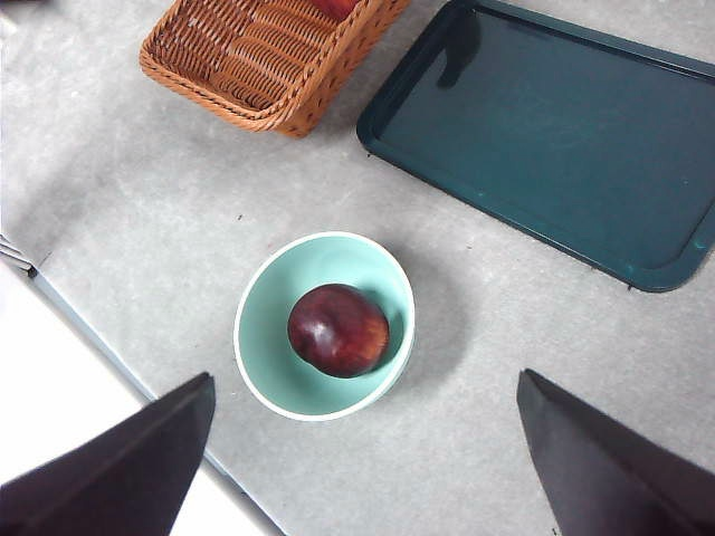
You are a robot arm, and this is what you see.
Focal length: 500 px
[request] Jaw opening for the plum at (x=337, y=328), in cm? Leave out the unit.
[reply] 6.4
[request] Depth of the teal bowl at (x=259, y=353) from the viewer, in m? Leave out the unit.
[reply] 0.337
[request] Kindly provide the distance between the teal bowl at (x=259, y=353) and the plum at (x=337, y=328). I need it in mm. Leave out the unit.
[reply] 66
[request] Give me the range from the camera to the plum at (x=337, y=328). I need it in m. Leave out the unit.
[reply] 0.304
